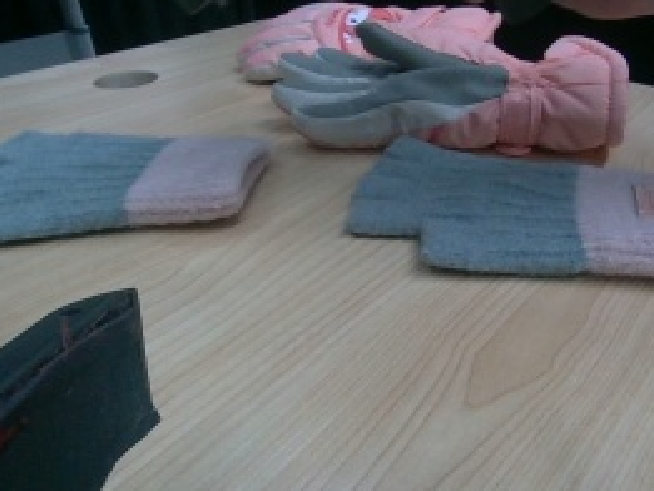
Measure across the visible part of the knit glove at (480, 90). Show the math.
Real size ≈ 20.0 cm
Edges: (282, 82), (625, 96)
Apparent size = √((625 − 282)² + (96 − 82)²) = 343 px
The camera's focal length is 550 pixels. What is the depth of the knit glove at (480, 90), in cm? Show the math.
Distance = focal length × real size / apparent size = 550 × 20.0 / 343 = 32.1 cm
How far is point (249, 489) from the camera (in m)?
0.144
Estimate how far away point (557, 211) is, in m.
0.234
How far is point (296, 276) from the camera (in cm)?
22.0
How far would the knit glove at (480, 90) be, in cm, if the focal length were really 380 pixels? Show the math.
Distance = focal length × real size / apparent size = 380 × 20.0 / 343 = 22.2 cm
